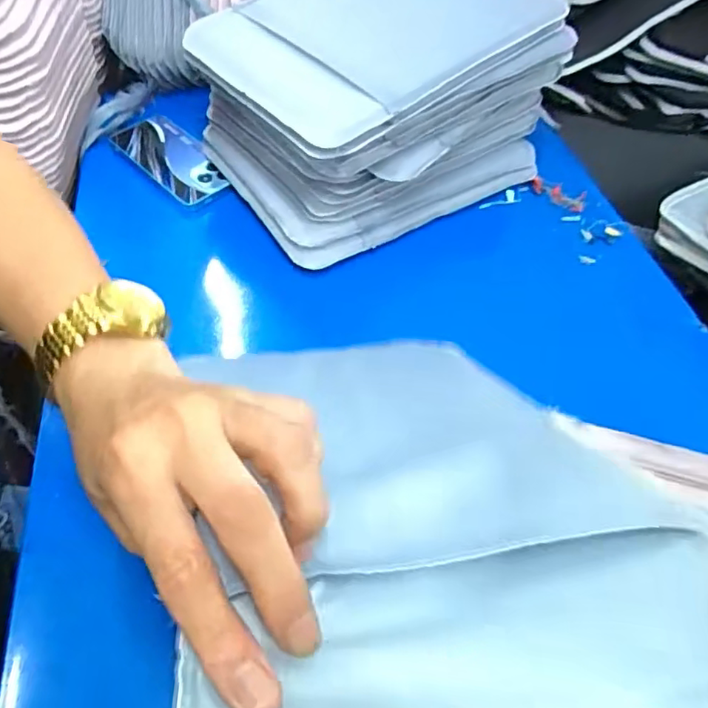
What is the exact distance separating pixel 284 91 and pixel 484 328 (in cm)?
31.9

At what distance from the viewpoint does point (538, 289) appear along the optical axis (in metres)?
0.643

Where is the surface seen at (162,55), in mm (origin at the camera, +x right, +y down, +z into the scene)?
(-237, -371, 661)

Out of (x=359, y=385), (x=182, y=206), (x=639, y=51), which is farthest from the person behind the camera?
(x=639, y=51)

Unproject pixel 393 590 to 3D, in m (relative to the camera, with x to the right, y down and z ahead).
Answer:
(0.012, 0.082, 0.230)

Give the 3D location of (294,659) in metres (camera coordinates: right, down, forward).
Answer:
(-0.021, 0.096, 0.204)

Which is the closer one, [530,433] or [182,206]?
[530,433]

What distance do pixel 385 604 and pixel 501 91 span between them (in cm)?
48.3

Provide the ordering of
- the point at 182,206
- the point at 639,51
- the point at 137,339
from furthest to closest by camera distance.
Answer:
the point at 639,51 > the point at 182,206 > the point at 137,339

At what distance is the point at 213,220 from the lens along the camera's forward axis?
1.911 feet

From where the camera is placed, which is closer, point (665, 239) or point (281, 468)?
point (281, 468)

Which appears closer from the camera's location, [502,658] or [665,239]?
[502,658]

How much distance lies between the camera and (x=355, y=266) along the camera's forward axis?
0.564m

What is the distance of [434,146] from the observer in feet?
1.762

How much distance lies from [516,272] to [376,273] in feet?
0.529

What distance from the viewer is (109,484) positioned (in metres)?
0.203

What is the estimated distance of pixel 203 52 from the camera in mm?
504

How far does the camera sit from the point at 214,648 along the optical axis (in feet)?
0.619

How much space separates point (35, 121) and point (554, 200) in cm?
52.9

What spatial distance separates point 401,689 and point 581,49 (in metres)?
0.832

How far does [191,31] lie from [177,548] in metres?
0.502

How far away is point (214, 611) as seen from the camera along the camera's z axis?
0.193 meters

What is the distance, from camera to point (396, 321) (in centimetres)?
60.8
